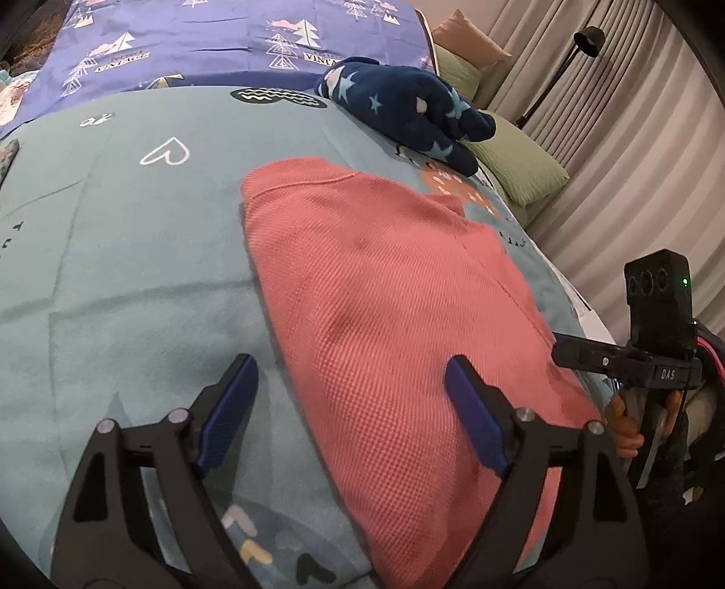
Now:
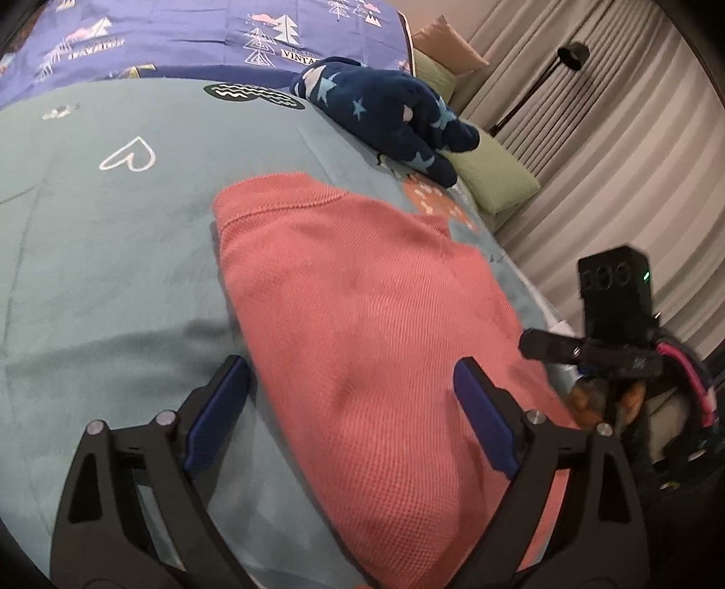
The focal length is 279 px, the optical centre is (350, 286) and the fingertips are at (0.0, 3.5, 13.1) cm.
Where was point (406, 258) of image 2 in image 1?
[413, 231]
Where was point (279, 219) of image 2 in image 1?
[298, 192]
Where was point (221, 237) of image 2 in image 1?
[247, 209]
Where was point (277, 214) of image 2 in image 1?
[296, 188]
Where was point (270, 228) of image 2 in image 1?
[290, 199]
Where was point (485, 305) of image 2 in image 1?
[499, 279]
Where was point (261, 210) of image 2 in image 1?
[282, 185]
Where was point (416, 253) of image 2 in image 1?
[426, 227]
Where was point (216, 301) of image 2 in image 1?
[241, 262]
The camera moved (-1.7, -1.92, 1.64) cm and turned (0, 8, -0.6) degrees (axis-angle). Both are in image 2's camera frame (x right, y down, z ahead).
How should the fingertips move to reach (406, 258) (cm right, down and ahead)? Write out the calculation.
Same point in image 1: (413, 231)
Lens distortion: small
Corrected for the turn = (413, 231) rotated by (0, -8, 0.6) degrees = (374, 233)
Disparity in x = 374 - 406 = -32 px
Pixels from centre = 374 - 350 = 24 px
Depth = (focal length × move right - pixels from centre × move ahead) / disparity = (279 × (-1.7) - 24 × 1.64) / (-32) = (-474.3 - 39.36) / (-32) = -513.66 / (-32) = 16.1 cm
Right of the camera = (x - centre x) × depth / focal length = (406 - 350) × 16.1 / 279 = 3.2 cm
Down from the camera = (y - centre y) × depth / focal length = (258 - 286) × 16.1 / 279 = -1.6 cm
From the fingertips = (right, down, depth) - fingertips = (3.2, -1.6, 16.1) - (0.0, 3.5, 13.1) = (3.2, -5.1, 3.0) cm
Would closing now pinch that exact spot? no
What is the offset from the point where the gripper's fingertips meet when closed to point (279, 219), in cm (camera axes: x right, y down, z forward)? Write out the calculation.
Same point in image 1: (298, 192)
Lens distortion: too large to triangulate
Depth by eye ≈ 13.0 cm
Right of the camera = (x - centre x) × depth / focal length = (279 - 350) × 13.0 / 279 = -3.3 cm
Down from the camera = (y - centre y) × depth / focal length = (219 - 286) × 13.0 / 279 = -3.1 cm
From the fingertips = (right, down, depth) - fingertips = (-3.3, -3.1, 13.0) - (0.0, 3.5, 13.1) = (-3.3, -6.6, -0.1) cm
Would closing now pinch that exact spot? no
